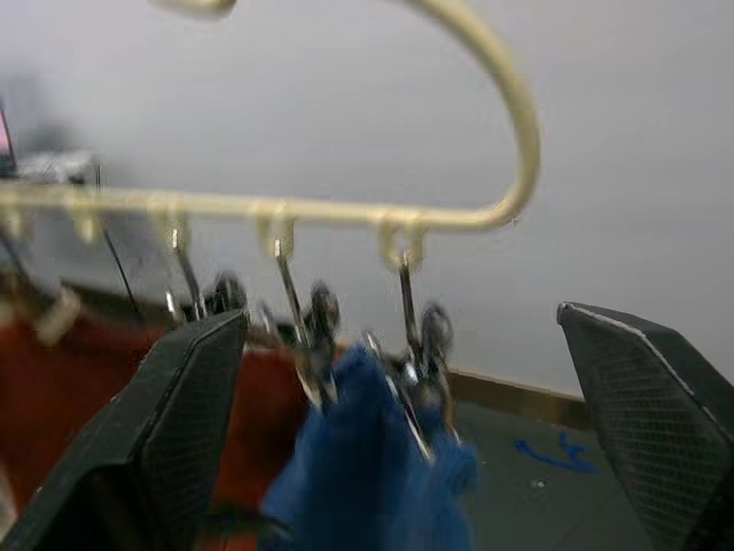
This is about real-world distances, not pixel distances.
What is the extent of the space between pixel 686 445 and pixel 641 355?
16 millimetres

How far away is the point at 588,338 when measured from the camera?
0.307 feet

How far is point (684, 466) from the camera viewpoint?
0.214ft

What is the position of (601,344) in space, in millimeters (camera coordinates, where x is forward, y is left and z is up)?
(89, -46, -14)

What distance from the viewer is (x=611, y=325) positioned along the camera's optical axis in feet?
0.283

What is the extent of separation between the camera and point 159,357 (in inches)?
2.98

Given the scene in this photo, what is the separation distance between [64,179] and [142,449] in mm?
1089

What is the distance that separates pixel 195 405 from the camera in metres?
0.075

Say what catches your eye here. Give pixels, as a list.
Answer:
- end clips (413, 333)

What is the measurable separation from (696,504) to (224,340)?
0.083 meters

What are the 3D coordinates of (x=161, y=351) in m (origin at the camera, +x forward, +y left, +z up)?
(0.078, 0.036, -0.014)

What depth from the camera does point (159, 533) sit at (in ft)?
0.216

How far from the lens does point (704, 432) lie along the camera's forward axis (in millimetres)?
62

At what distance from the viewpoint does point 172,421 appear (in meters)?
0.067
